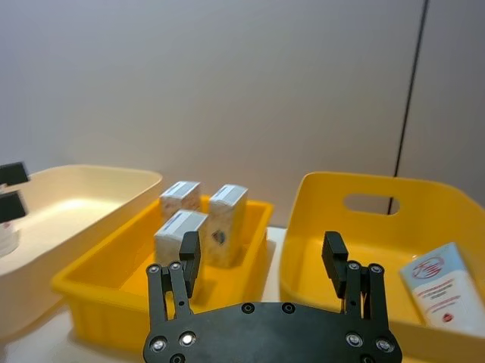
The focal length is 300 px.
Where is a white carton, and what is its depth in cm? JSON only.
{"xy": [228, 202], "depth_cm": 37.3}
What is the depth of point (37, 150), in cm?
63.4
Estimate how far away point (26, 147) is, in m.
0.639
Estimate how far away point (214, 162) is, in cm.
52.8
